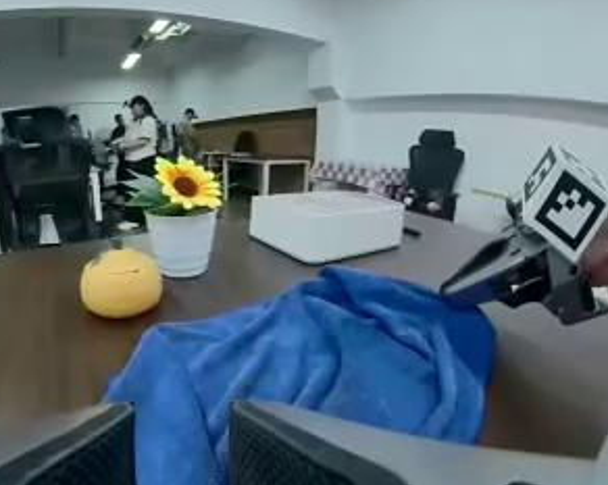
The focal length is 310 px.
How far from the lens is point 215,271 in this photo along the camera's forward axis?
0.476 metres

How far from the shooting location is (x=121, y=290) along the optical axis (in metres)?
0.291

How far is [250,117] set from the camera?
4808mm

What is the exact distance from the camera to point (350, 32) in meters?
3.283

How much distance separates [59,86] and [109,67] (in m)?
0.885

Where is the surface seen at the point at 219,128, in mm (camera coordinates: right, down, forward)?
(-1399, -2068, 5331)

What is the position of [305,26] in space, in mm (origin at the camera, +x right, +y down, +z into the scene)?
(154, -2283, 3104)

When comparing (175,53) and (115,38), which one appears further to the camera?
(175,53)

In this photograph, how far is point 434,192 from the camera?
9.787 ft

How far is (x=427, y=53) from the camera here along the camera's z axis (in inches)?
110.81

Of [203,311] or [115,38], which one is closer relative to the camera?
[203,311]

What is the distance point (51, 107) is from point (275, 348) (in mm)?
1424

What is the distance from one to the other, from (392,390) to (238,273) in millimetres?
289

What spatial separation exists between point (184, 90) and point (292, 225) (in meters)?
5.695

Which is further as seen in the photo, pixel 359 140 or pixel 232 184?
pixel 232 184

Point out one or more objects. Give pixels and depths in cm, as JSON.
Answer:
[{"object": "towel", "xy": [342, 354], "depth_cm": 28.5}]

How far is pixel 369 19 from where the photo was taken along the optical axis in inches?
122.01

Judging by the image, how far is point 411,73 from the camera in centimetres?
299.0
